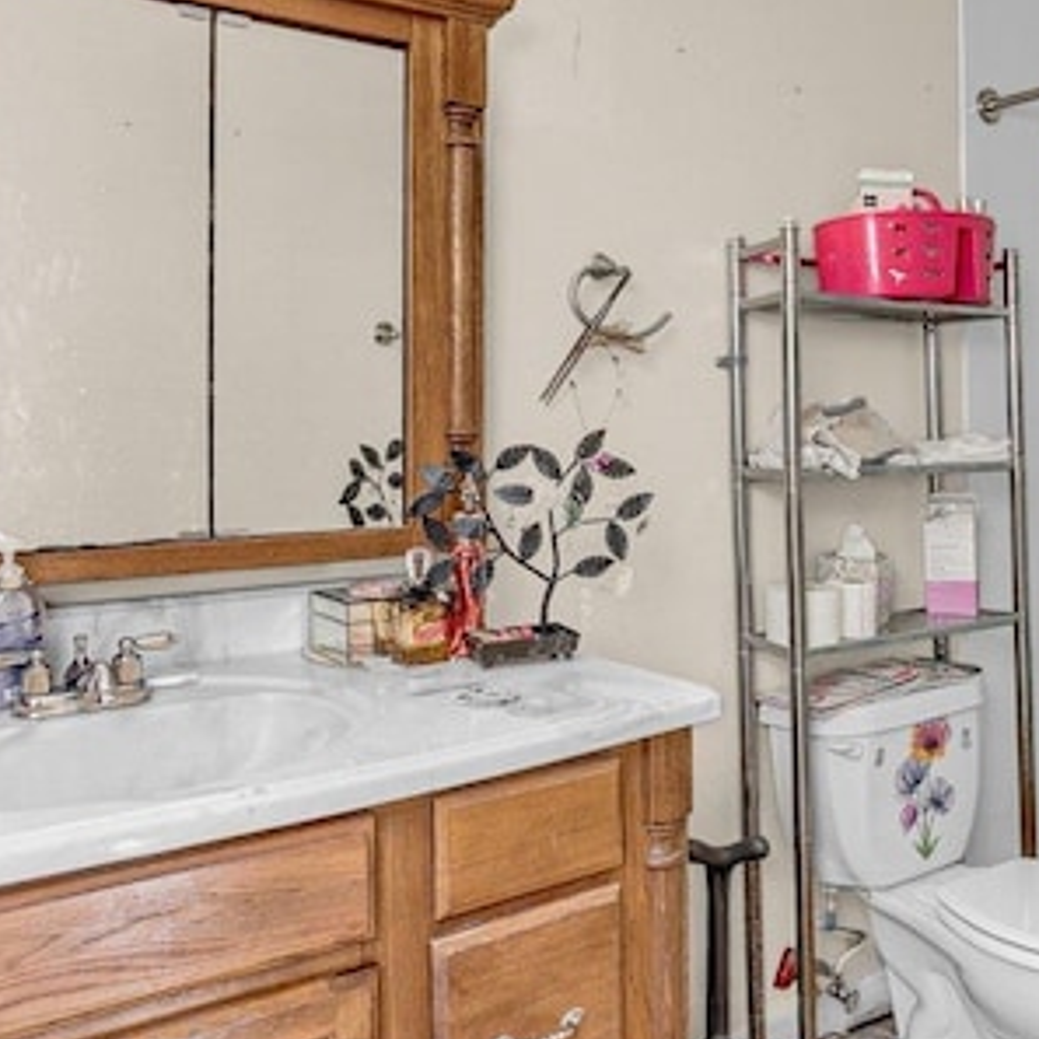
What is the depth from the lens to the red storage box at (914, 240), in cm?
203.7
